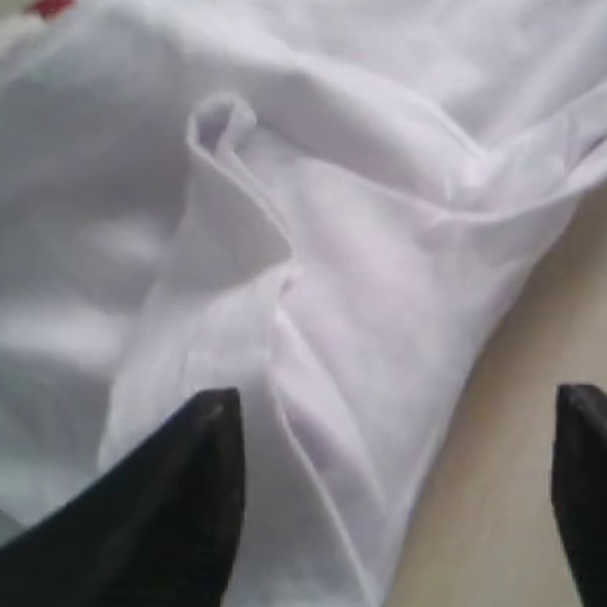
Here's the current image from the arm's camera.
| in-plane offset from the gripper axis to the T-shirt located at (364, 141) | 0.8 cm to the left / 2.8 cm up. |
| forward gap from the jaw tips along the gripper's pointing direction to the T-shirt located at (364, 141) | 9.4 cm. |
